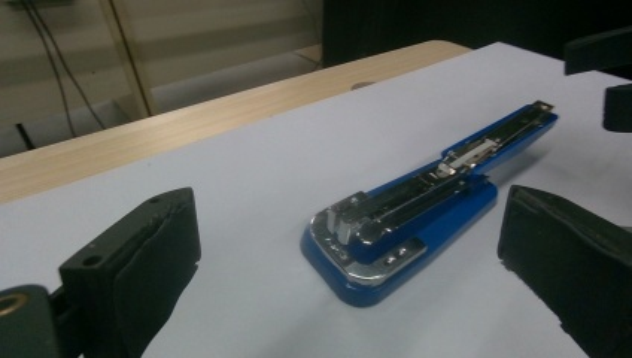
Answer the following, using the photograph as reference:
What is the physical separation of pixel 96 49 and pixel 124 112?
39.8 centimetres

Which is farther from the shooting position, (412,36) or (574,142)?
(412,36)

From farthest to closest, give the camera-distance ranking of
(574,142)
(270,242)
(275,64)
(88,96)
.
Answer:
(275,64) → (88,96) → (574,142) → (270,242)

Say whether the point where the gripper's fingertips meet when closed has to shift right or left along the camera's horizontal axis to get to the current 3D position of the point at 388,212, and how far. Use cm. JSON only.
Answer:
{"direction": "right", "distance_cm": 2.7}

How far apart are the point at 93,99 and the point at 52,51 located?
0.625ft

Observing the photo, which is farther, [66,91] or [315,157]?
[66,91]

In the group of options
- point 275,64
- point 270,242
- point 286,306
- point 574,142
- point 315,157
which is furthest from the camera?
point 275,64

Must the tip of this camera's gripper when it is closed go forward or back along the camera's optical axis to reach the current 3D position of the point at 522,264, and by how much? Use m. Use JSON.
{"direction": "back", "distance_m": 0.030}

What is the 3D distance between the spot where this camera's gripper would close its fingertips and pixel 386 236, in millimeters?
63

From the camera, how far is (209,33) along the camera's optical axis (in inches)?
52.01

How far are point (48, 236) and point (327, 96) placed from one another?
28.9 cm

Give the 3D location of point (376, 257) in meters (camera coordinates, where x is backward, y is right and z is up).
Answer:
(-0.163, 0.030, -0.039)

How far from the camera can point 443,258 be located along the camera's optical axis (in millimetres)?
183

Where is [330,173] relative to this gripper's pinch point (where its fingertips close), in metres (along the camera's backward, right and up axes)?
(-0.124, 0.000, 0.011)

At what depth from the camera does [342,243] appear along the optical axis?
16.7 cm

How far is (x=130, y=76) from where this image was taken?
1.201 meters

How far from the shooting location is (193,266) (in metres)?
0.087

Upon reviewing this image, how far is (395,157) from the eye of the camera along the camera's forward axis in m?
0.256

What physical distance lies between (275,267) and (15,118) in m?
1.281

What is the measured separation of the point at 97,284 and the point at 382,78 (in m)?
0.418

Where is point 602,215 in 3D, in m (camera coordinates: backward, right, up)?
(-0.213, 0.190, -0.024)

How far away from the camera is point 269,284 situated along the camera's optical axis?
168 mm

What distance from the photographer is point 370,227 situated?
162 millimetres

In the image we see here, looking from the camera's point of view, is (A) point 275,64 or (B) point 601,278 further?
(A) point 275,64

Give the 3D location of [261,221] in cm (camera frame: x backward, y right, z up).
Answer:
(-20.0, -3.4, -2.6)

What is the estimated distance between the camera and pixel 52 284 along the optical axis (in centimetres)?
16.4

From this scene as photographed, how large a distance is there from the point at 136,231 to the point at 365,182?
180 mm
